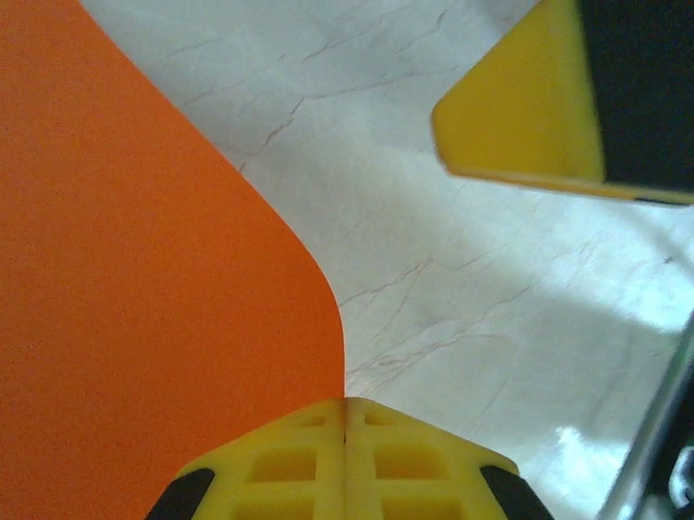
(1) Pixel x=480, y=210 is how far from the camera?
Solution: 208 mm.
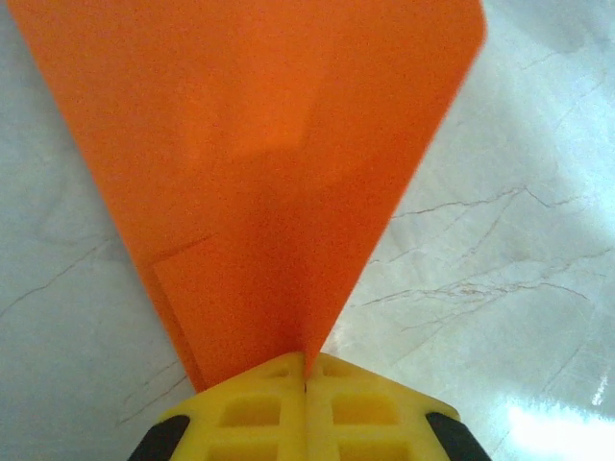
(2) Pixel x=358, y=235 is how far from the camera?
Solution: 108 mm.
